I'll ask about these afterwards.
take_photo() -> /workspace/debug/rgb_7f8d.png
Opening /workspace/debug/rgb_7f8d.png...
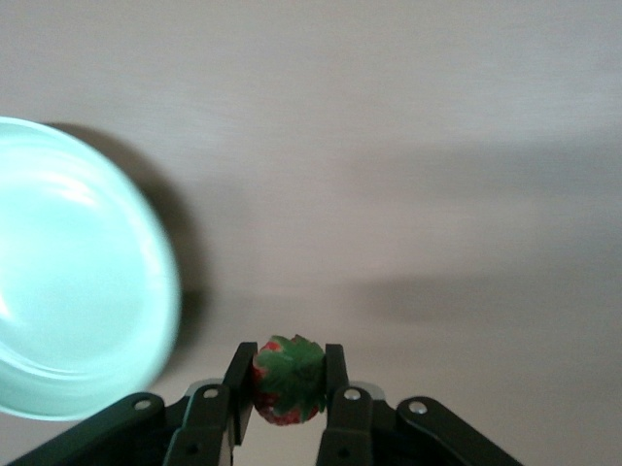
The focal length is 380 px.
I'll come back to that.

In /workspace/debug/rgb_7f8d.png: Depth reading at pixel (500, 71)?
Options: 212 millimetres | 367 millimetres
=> 212 millimetres
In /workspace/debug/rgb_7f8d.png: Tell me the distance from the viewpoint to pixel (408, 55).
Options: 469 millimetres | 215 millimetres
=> 215 millimetres
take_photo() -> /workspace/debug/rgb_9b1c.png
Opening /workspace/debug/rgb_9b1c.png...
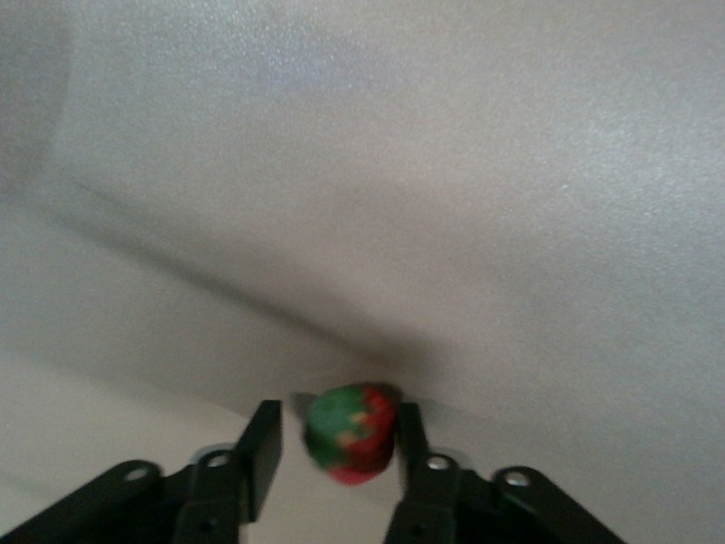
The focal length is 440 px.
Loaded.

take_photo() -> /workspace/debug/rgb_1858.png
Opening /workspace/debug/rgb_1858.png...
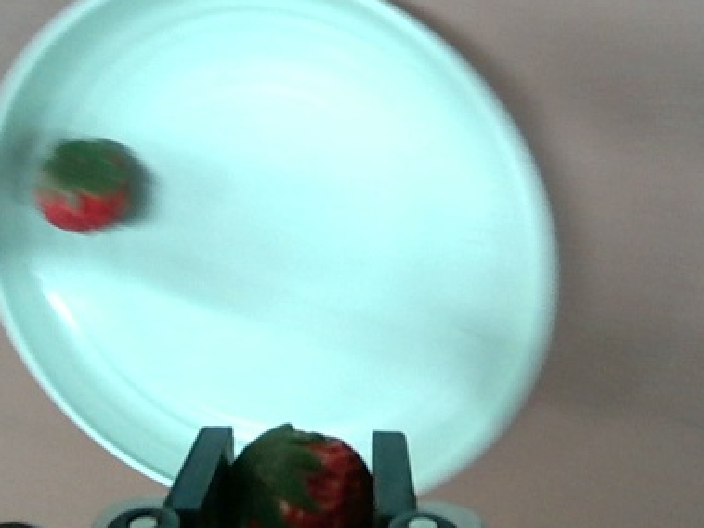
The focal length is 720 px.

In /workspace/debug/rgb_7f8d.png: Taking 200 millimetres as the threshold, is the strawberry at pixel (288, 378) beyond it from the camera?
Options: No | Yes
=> No
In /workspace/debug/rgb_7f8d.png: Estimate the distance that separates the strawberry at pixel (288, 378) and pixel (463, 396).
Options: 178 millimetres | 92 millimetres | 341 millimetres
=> 178 millimetres
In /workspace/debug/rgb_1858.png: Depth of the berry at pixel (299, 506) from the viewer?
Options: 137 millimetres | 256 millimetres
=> 137 millimetres
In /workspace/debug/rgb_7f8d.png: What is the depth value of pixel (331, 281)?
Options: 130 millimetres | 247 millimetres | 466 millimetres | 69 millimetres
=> 247 millimetres
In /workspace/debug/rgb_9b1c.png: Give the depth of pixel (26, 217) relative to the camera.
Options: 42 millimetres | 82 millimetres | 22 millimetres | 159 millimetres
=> 159 millimetres
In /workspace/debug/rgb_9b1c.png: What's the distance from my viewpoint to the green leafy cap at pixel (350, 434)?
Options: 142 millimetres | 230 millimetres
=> 142 millimetres
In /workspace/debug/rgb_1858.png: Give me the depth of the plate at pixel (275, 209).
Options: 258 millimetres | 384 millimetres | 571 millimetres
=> 258 millimetres
